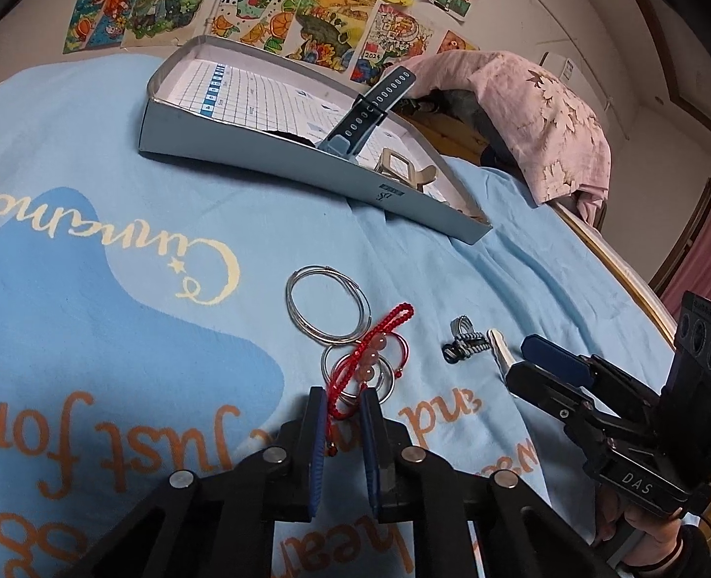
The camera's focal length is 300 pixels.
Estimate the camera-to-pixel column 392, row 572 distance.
6.8 centimetres
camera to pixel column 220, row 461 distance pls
7.5 centimetres
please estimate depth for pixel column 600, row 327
24.7 centimetres
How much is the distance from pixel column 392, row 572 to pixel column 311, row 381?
8.2 centimetres
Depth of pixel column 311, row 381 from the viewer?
11.7 centimetres
